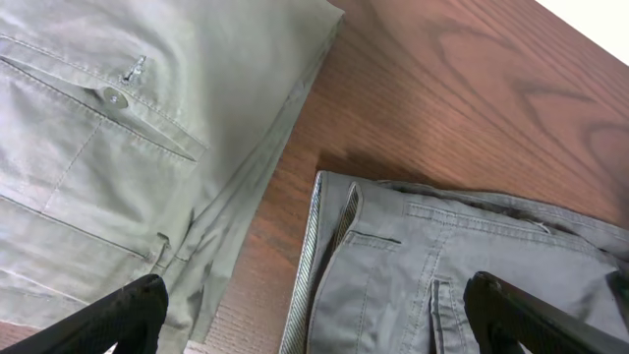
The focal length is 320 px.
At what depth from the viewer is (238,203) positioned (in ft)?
0.750

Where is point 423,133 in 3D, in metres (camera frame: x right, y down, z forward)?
(0.095, -0.040, 0.287)

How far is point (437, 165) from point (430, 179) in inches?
0.58

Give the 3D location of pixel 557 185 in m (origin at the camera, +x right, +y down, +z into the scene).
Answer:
(0.245, 0.008, 0.322)

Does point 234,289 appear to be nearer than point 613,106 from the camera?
Yes

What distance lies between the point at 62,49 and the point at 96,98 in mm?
34

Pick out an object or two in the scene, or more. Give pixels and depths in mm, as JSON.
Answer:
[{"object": "grey waistband", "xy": [480, 224], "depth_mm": 284}]

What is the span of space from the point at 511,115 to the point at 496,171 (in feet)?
0.198

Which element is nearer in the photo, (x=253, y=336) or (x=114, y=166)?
(x=114, y=166)

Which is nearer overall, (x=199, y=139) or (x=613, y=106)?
(x=199, y=139)

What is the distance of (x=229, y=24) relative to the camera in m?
0.220

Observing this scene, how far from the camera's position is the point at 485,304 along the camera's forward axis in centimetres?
8.6

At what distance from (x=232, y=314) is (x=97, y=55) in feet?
0.641

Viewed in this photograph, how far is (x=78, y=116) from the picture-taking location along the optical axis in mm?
195

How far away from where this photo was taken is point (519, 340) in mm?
73

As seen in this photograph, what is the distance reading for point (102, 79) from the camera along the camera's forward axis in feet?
0.655

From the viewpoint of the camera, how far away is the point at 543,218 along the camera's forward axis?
31.3 cm

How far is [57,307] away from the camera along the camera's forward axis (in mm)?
192
